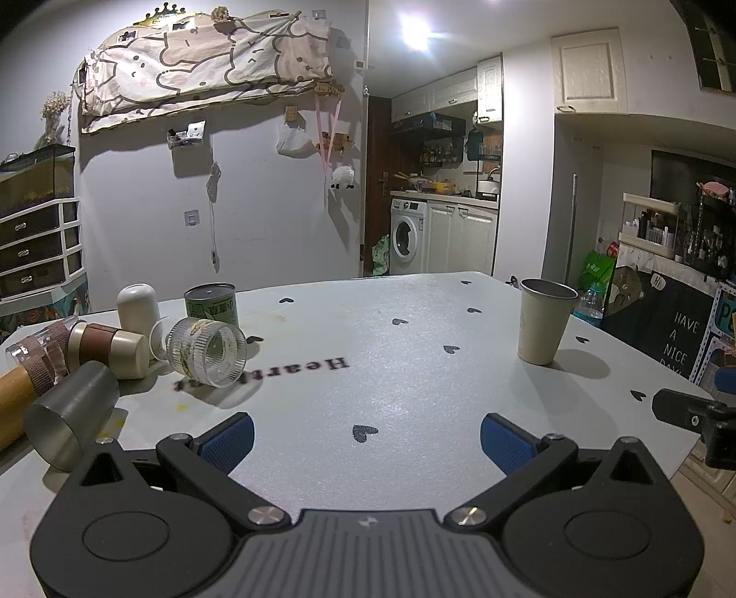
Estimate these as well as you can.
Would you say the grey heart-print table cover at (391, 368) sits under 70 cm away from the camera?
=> Yes.
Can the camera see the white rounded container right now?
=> Yes.
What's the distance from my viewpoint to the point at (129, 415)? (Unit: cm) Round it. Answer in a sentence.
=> Its depth is about 31 cm.
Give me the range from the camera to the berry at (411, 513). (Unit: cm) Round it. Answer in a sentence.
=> I can't find the berry in this picture.
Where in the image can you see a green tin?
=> (212, 303)
